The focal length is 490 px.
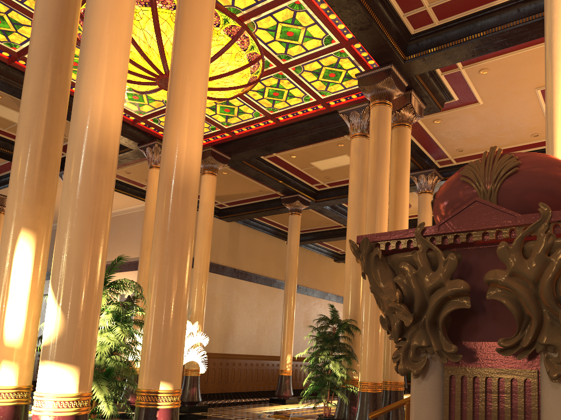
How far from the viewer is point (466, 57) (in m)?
7.74

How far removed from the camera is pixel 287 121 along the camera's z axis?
10.7 meters

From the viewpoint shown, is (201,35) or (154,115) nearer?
(201,35)

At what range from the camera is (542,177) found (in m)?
0.83

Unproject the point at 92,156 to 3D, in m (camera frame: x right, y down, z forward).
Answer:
(-1.35, -0.37, 3.74)

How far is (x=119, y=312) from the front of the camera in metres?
4.44

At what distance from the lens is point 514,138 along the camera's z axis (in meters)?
10.7

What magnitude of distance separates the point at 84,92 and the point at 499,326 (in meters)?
3.74

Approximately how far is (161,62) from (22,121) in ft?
13.3

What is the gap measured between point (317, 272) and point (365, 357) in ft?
48.0

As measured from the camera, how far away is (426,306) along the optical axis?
0.81 metres

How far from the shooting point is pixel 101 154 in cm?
378

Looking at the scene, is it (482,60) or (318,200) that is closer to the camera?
(482,60)

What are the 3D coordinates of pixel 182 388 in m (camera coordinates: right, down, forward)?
(-2.08, 3.83, 10.19)

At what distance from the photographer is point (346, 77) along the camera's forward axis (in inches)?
356

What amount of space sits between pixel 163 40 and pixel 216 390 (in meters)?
11.6

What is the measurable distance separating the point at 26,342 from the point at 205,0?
338 cm

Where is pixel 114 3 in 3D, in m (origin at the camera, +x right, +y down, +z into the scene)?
(-1.26, -1.53, 4.12)

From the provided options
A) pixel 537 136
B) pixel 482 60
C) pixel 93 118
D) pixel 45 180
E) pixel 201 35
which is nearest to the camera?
pixel 93 118

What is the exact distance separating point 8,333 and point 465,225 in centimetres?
400

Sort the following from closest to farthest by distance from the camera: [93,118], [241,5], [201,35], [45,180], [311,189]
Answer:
[93,118], [45,180], [201,35], [241,5], [311,189]

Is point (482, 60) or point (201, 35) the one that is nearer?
point (201, 35)

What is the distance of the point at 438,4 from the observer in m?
7.17
